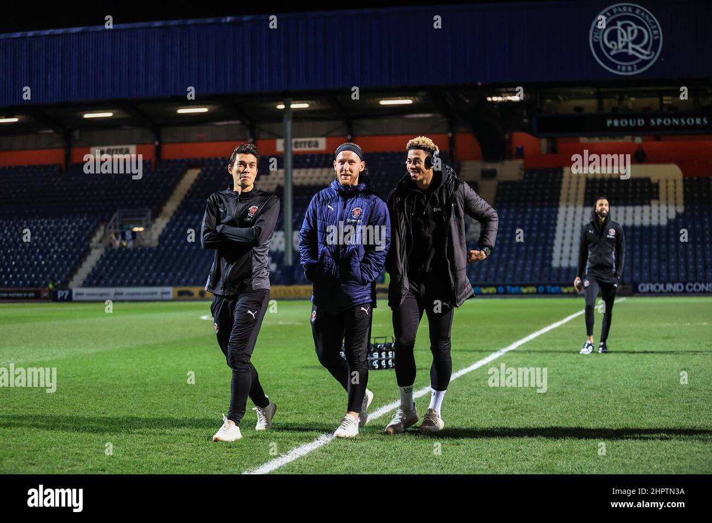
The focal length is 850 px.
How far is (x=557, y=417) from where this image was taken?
6.95 metres

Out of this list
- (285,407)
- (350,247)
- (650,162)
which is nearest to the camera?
(350,247)

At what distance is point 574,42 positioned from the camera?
33.8m

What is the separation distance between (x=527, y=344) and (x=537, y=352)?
126cm

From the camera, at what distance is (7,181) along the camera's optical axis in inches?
1935

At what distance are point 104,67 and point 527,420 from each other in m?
34.2

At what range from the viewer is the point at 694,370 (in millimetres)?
10117

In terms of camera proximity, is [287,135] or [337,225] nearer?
[337,225]

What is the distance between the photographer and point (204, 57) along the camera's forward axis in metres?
36.1

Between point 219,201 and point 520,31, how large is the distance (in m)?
30.1

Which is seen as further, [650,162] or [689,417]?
[650,162]

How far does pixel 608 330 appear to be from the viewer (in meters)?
12.6

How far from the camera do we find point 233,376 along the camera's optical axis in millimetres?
6168

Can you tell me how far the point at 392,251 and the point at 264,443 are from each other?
1.64 metres

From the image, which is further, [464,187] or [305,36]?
[305,36]

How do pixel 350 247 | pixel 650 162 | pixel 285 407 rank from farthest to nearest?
pixel 650 162
pixel 285 407
pixel 350 247

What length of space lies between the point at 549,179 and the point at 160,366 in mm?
33959

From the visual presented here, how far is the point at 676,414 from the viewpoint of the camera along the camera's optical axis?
6969 mm

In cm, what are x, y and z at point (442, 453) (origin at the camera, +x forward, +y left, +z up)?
(548, -56, -124)

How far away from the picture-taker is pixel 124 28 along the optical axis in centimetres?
3681

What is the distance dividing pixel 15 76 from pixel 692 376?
35.9 metres

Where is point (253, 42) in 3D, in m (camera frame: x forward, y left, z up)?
(35.62, 4.33, 9.24)

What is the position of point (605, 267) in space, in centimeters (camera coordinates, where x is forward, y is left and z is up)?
(1249, -369, -8)
